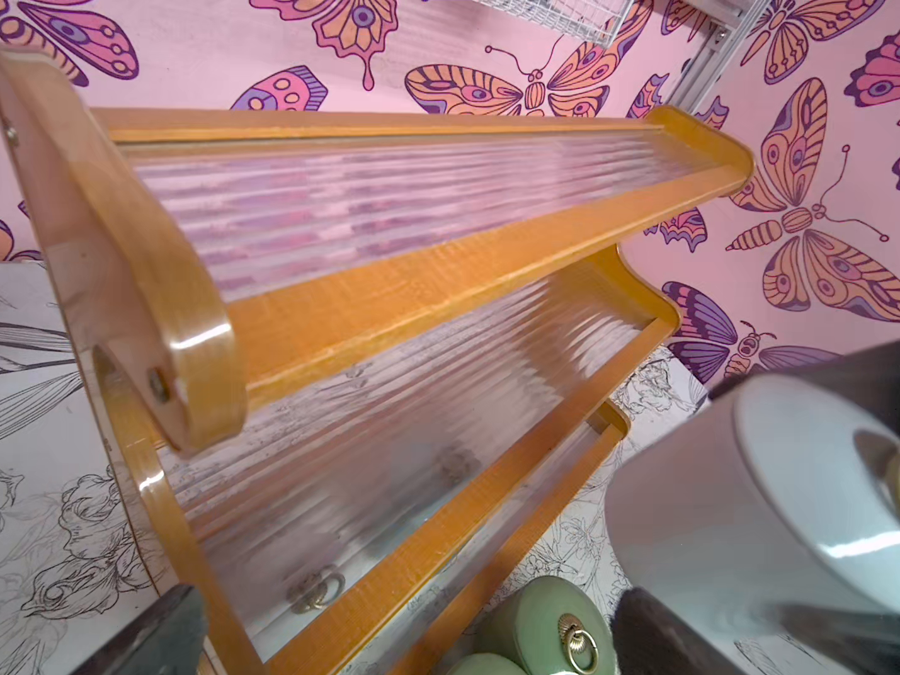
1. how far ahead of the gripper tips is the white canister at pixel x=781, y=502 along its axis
About 1.3 inches
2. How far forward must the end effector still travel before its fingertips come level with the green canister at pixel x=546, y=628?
About 4.8 inches
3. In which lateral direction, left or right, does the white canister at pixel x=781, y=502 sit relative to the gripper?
Right
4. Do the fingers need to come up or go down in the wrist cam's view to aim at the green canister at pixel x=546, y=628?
Down
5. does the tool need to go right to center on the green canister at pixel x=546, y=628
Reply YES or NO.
YES
